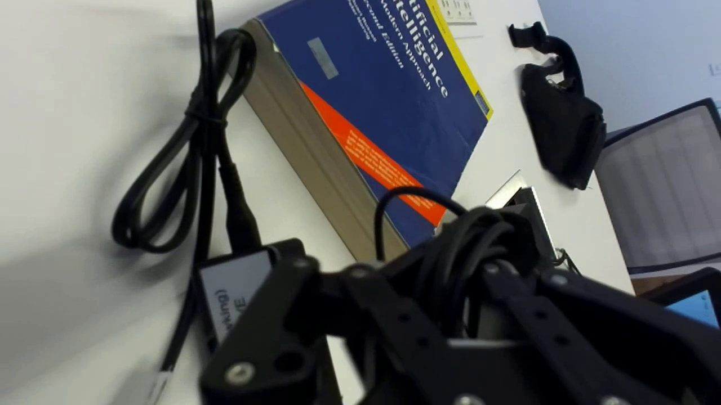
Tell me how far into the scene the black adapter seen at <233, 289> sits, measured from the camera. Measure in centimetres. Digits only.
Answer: 19.0
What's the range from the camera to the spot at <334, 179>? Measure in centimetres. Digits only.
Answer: 26.9
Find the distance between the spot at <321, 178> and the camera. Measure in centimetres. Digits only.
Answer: 27.3
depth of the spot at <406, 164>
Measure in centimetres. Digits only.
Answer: 30.1
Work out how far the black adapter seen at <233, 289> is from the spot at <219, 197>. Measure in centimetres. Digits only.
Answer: 6.1
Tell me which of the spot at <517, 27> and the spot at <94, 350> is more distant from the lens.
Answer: spot at <517, 27>
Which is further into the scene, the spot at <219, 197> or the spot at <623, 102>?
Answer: spot at <623, 102>
